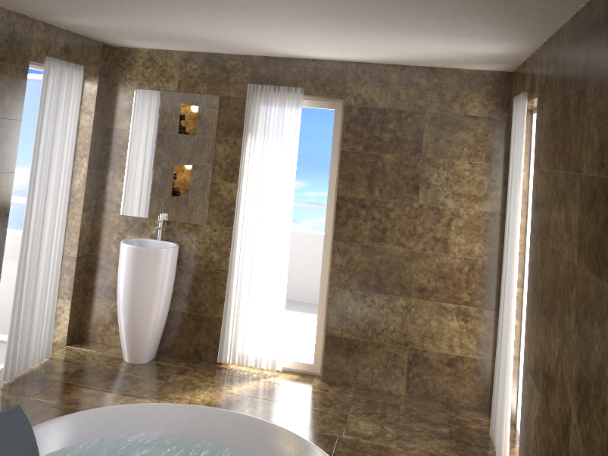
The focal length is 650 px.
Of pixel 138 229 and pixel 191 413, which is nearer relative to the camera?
pixel 191 413

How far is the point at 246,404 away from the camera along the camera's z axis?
4.86 metres

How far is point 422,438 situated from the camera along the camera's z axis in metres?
4.65

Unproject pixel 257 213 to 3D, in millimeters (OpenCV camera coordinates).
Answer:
(-374, -123, 5392)

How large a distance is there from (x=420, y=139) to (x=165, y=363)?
8.71ft

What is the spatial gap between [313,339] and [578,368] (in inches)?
160

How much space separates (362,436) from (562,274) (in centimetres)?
205

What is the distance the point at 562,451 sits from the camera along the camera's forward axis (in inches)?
116

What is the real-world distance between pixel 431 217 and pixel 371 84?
1.12 metres

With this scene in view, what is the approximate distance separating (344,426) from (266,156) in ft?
6.58

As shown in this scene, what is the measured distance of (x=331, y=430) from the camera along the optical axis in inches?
182

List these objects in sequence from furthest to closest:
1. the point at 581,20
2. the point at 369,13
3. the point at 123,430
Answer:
the point at 123,430 → the point at 369,13 → the point at 581,20

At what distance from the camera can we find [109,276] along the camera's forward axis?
5700mm

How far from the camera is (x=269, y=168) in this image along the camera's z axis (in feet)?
17.5

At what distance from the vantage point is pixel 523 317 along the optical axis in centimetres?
491

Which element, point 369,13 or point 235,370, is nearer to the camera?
point 369,13

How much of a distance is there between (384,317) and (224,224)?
1.44 meters

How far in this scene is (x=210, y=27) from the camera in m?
4.08

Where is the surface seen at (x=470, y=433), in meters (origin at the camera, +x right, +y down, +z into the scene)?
(1.10, 1.32, 4.82)

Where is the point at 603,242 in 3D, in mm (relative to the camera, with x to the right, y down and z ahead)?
(1035, 39, 2378)

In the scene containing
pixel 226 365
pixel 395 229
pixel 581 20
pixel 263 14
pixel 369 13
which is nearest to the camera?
pixel 581 20

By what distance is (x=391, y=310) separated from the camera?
17.4 feet

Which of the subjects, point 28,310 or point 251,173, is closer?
point 28,310
